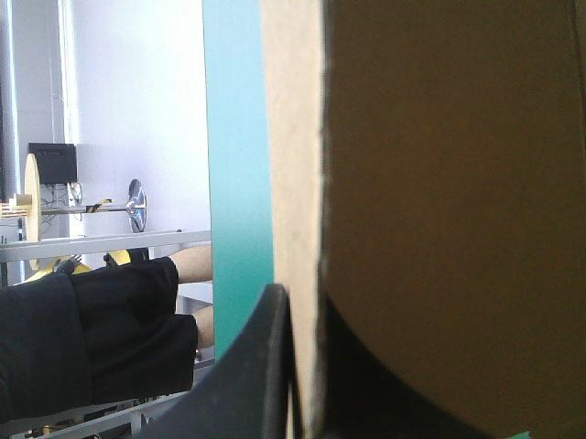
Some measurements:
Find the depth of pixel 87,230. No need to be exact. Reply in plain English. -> The depth of pixel 87,230 is 3.7 m.
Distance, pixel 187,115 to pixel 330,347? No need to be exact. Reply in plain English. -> The distance from pixel 187,115 to pixel 330,347 is 2.5 m.
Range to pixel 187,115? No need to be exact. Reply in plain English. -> The distance between the lens and pixel 187,115 is 2.4 m.
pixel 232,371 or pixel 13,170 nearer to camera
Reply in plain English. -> Between pixel 232,371 and pixel 13,170, the one closer to the camera is pixel 232,371.
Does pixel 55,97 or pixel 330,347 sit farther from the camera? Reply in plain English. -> Depth comparison of pixel 55,97 and pixel 330,347: the farther is pixel 55,97.
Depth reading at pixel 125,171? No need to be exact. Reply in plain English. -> The photo places pixel 125,171 at a depth of 3.2 m.
